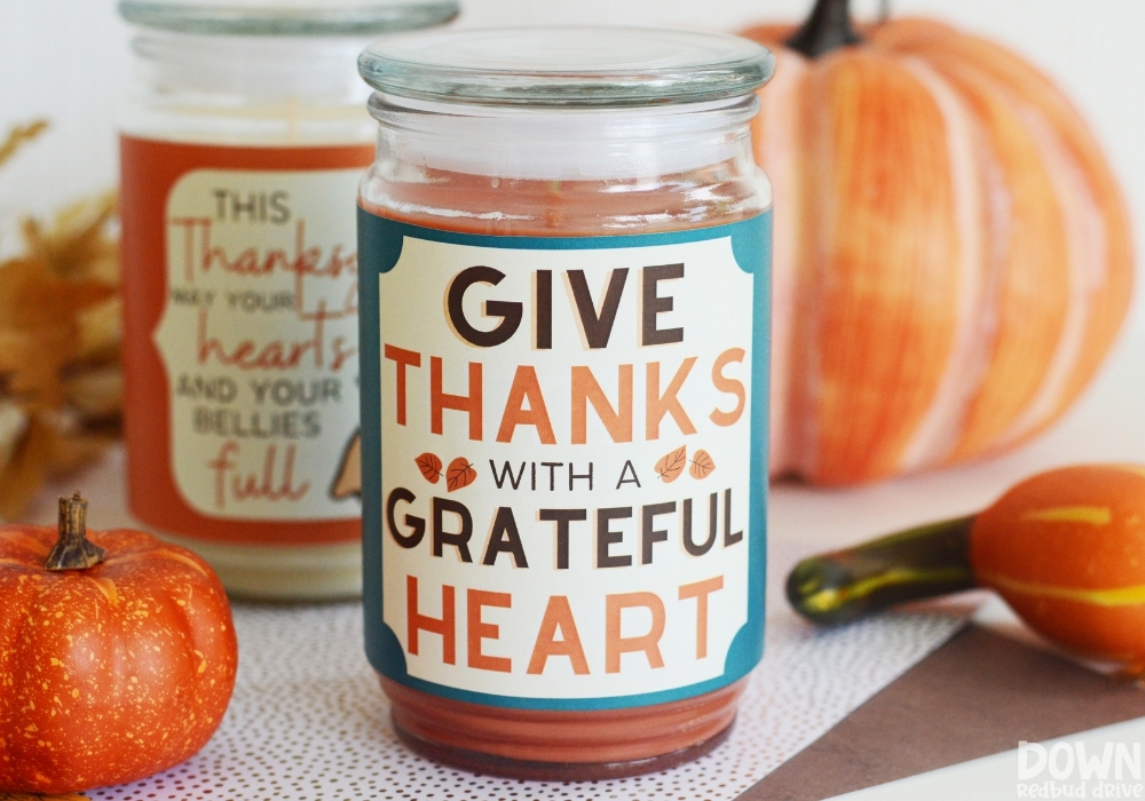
What's the end-to-end length of the glass candle jar near [565, 395]? A rough figure will do.

About 17 centimeters

What does the pumpkin stem near [883, 572] measure across? A rough figure will do.

About 2 centimeters

Would the teal label border make it through a 7.1 centimeters-wide passage?

No

Planning a pinch grasp: is the glass candle jar near [565, 395] narrower than the 6 centimeters finger gap?

No

So how long's the glass jar lid near [568, 65]? A rough figure will do.

About 9 centimeters

Camera distance of the pumpkin stem near [883, 572]? A rough figure will do.

About 65 centimeters

